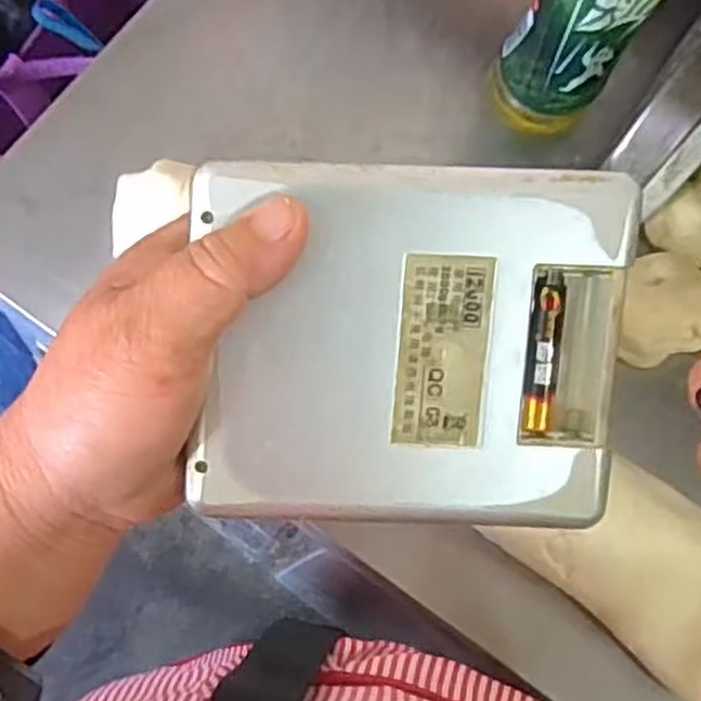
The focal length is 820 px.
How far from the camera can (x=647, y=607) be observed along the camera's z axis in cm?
46.3

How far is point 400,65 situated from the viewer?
1.935 feet

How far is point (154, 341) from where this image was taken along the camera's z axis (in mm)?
210

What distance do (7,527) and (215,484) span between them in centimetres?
6.2

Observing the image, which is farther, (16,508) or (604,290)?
(604,290)

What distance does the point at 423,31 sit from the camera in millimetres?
599

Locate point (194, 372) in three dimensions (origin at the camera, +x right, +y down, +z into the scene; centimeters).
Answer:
(-4.2, 0.6, 21.8)

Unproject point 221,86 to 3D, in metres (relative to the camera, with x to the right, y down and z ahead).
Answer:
(-0.090, -0.180, 0.560)

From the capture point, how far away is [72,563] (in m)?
0.25

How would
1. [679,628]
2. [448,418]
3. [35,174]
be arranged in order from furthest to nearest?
[35,174] > [679,628] > [448,418]

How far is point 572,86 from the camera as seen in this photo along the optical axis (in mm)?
539

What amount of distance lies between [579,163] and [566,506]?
396 millimetres

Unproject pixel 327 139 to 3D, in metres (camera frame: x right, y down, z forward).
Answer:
(-0.017, -0.142, 0.559)

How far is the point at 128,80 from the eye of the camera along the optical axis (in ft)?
1.80

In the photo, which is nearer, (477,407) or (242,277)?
(242,277)

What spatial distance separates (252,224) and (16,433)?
0.09m

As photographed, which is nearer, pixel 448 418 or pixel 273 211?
pixel 273 211

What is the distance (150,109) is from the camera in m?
0.55

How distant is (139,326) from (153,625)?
1.08 m

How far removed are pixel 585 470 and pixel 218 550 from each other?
1.05 m

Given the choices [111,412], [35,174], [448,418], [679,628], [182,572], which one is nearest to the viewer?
[111,412]

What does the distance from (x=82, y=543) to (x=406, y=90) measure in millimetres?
433

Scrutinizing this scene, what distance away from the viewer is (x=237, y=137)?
554 mm
